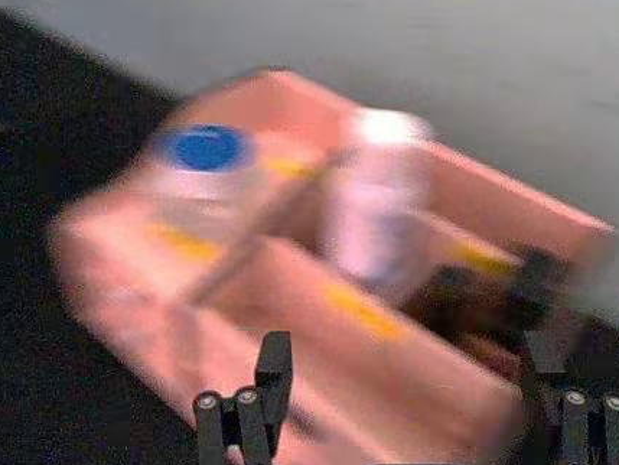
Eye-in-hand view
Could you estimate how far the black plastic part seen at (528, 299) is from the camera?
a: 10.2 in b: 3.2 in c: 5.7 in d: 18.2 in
a
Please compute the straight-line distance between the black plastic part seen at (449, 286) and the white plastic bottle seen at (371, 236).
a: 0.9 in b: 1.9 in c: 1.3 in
b
